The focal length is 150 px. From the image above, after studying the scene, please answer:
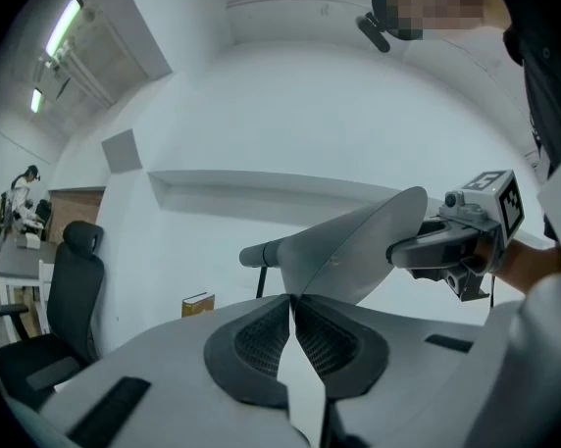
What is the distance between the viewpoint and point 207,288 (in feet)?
1.959

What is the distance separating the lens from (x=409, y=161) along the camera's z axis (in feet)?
1.565

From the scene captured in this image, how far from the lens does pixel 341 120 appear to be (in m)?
0.540

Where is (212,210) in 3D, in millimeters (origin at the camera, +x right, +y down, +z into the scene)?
(-325, -65, 675)

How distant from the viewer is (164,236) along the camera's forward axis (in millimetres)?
667

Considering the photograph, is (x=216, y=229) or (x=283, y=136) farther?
(x=216, y=229)

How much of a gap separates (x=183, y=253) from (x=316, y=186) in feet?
2.216

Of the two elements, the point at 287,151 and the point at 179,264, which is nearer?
the point at 287,151

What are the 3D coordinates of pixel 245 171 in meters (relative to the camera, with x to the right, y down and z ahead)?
(-0.130, -0.195, 0.525)

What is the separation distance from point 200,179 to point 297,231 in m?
0.510

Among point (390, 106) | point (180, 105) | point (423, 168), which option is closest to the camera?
point (423, 168)

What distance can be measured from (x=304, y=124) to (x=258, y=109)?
240mm

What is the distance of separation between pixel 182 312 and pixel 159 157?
0.706 m

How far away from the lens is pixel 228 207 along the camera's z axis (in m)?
0.671

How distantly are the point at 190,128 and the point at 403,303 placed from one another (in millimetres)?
1307

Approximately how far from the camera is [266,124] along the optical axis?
22.18 inches

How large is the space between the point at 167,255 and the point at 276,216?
583 mm

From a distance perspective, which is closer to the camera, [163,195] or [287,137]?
[287,137]

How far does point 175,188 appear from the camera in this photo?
0.721m

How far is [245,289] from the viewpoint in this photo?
1.920 ft

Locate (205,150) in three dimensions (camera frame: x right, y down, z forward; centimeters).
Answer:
(-32.4, -31.2, 56.3)

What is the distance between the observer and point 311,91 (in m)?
0.595

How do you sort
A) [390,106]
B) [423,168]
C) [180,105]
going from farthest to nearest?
[180,105] > [390,106] > [423,168]
